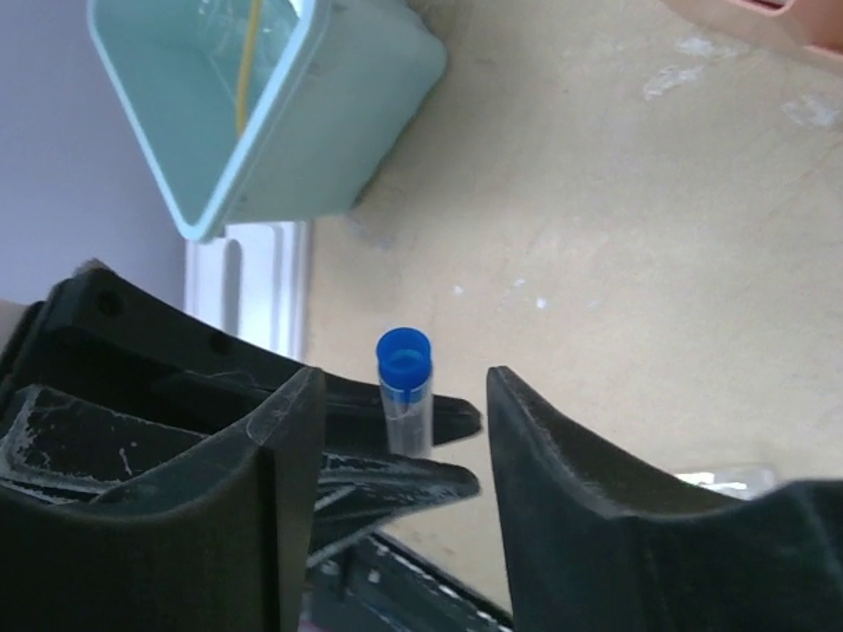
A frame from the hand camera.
[request] Along the approach axis, how far is the teal bin at column 337, row 90 ahead of the jaws, in metres?
[reply] 0.266
[request] What lateral correction lines the TCP up with the teal bin at column 337, row 90, in metres? Count right as positive.
[reply] -0.045
[request] I need to know whether the test tube at column 402, row 347 is less than 0.03 m from the hand's fingertips.
[reply] Yep.
